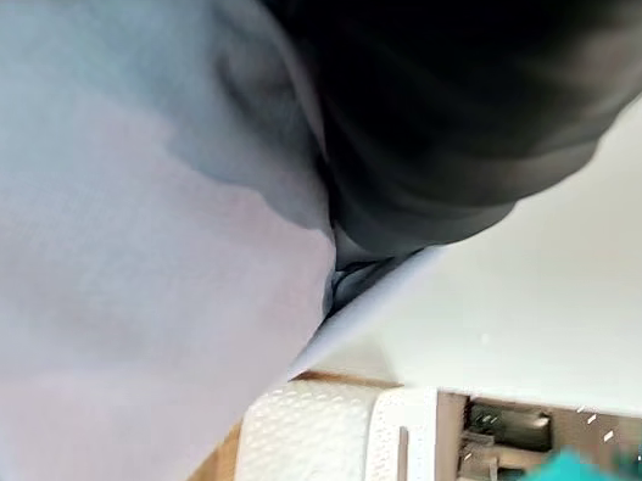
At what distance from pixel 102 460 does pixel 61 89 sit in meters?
0.08

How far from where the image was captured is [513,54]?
0.05 m

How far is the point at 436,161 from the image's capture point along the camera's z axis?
72 mm

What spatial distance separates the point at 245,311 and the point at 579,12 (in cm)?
7.8

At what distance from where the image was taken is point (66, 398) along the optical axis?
8.1cm

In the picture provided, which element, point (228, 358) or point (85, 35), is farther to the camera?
point (228, 358)

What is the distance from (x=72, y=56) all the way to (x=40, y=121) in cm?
1.3

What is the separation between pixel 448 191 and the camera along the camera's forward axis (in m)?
0.08

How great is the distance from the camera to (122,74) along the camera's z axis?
6.9cm

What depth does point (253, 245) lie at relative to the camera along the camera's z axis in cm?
8.3

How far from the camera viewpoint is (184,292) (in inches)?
3.22

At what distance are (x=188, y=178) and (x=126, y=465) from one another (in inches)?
2.88

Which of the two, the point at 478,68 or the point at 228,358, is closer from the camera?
the point at 478,68

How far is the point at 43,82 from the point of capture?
0.07m

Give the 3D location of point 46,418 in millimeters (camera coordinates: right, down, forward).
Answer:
(-59, 39, 81)

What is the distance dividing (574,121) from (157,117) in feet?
0.24

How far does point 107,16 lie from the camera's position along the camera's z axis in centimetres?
6.7

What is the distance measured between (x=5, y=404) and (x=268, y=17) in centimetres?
9.4

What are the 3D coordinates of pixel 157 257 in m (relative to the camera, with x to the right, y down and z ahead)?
(-0.034, 0.004, 0.078)

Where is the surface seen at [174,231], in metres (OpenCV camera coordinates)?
(-0.030, -0.002, 0.077)

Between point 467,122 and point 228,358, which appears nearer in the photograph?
point 467,122
